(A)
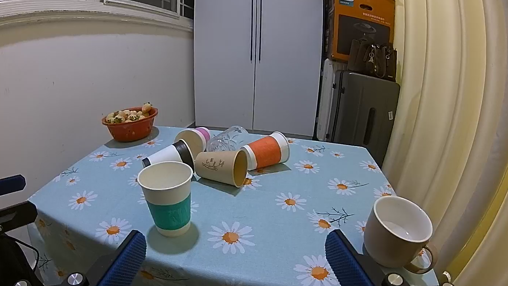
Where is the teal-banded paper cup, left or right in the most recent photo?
left
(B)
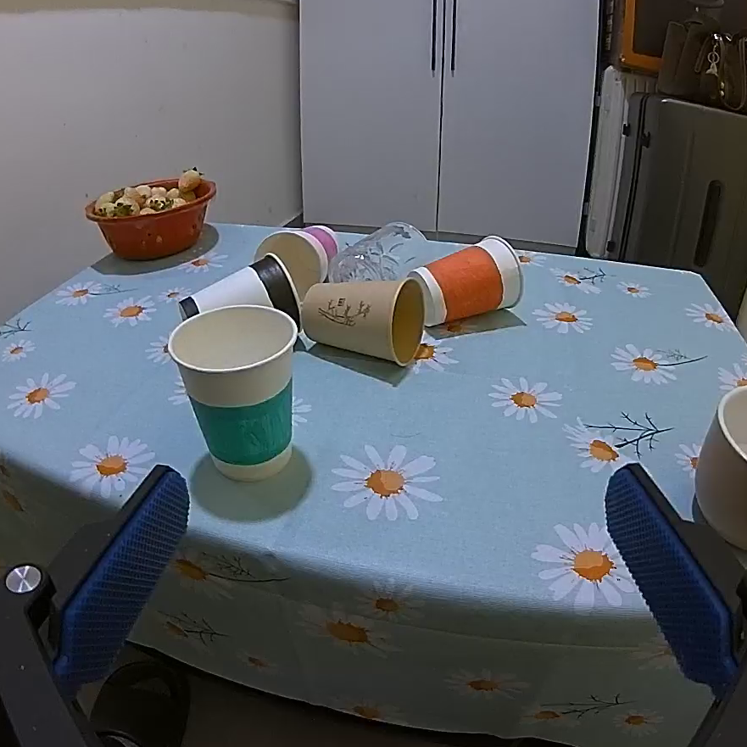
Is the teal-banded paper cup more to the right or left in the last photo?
left
